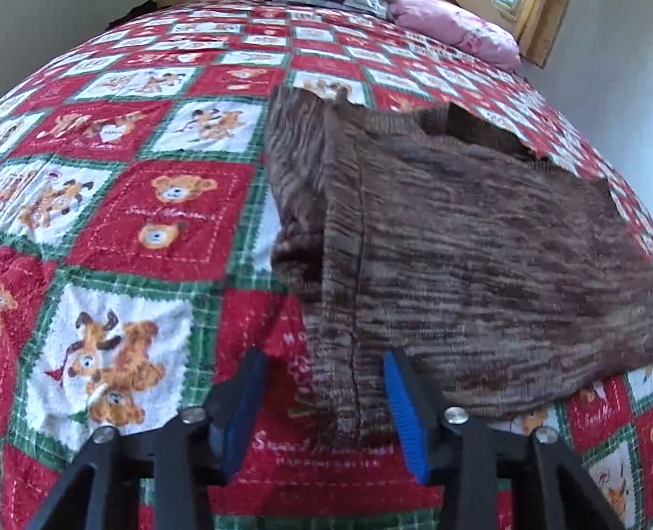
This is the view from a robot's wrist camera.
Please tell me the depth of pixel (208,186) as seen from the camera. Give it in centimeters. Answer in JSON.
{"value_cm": 17.4}
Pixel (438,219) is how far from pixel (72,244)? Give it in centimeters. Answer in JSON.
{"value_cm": 20.6}
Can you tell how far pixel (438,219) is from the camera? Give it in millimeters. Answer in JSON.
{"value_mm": 171}
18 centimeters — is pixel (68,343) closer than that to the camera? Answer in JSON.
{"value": true}
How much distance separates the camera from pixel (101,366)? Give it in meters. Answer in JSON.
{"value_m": 0.098}
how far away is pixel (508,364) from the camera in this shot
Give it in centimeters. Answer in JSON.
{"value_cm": 13.4}
